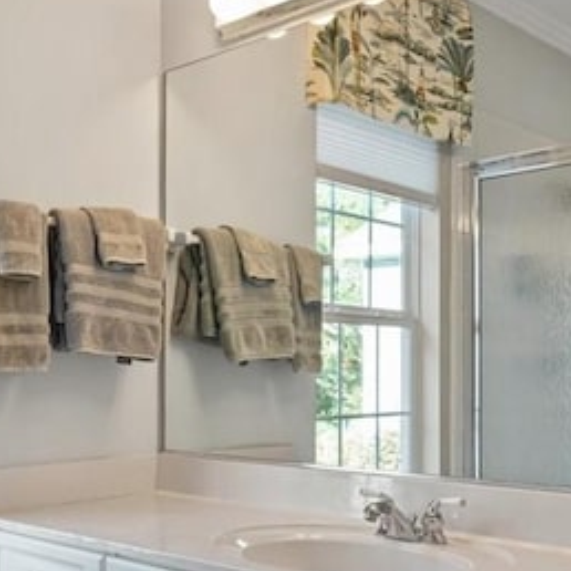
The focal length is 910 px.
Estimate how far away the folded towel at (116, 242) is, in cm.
210.9
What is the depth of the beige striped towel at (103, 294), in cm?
208.2
